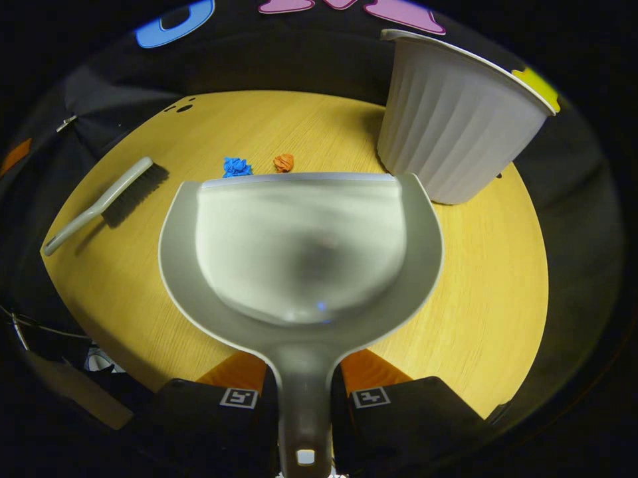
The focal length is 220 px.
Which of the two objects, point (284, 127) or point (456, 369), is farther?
point (284, 127)

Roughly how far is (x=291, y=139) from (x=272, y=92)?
13.03 inches

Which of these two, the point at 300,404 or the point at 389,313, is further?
the point at 389,313

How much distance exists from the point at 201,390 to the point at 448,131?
27.9cm

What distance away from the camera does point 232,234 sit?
0.544 feet

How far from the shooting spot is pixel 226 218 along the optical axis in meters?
0.169

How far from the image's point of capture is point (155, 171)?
0.253m

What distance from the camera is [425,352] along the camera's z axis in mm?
172

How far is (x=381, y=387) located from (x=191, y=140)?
1.632 ft

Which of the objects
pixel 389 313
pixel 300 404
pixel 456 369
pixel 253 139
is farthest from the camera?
pixel 253 139

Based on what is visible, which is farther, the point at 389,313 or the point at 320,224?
the point at 320,224

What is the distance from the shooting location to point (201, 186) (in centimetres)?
17.2

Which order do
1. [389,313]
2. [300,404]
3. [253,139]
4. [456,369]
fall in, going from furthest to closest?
[253,139] → [456,369] → [389,313] → [300,404]

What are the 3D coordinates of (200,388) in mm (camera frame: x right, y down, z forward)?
(-48, 71, 56)

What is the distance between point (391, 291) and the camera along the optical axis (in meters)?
0.149

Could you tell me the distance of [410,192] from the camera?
0.553 feet

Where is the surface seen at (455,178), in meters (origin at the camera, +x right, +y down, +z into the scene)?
(0.163, -0.082, 0.204)

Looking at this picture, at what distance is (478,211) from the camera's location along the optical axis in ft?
0.874

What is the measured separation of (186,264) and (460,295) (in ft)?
0.933

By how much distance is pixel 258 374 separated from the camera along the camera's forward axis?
8.5 cm

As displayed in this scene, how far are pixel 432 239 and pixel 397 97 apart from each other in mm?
187

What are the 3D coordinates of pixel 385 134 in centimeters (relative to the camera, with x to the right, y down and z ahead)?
(9.4, -16.4, 25.2)

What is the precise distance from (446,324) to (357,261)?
0.145 m
